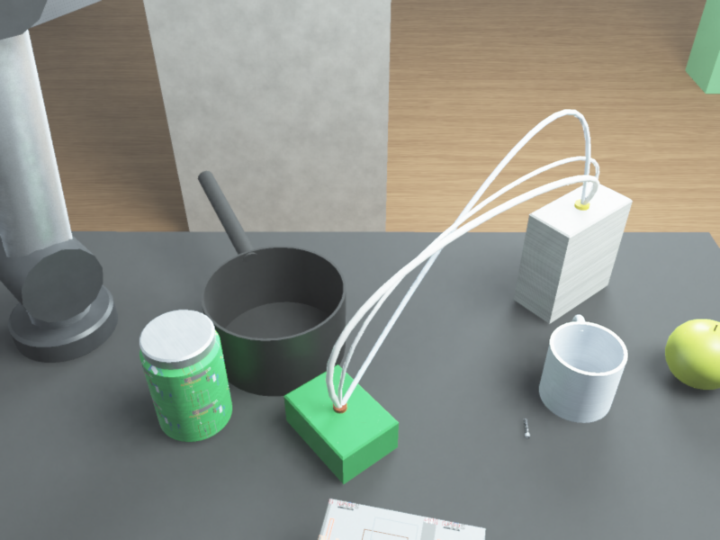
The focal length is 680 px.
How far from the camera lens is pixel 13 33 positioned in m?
0.635

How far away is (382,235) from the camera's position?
41.30 inches

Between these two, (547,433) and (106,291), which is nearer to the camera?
(547,433)

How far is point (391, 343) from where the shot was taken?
869mm

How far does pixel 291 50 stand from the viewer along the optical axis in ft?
5.854

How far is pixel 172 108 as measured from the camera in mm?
1891

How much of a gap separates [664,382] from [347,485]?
402mm

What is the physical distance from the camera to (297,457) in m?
0.736

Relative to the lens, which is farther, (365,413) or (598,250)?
(598,250)

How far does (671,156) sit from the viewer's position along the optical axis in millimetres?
2571

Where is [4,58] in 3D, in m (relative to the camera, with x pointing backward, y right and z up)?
(-0.654, -0.340, 0.202)

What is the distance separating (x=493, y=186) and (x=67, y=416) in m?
1.876

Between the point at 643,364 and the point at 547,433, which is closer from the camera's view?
the point at 547,433

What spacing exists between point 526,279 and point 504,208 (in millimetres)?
224

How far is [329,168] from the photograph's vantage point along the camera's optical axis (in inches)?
79.01

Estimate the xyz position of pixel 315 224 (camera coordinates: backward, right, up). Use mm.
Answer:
(-2134, -139, 142)

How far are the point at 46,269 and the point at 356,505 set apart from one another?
44.0 cm
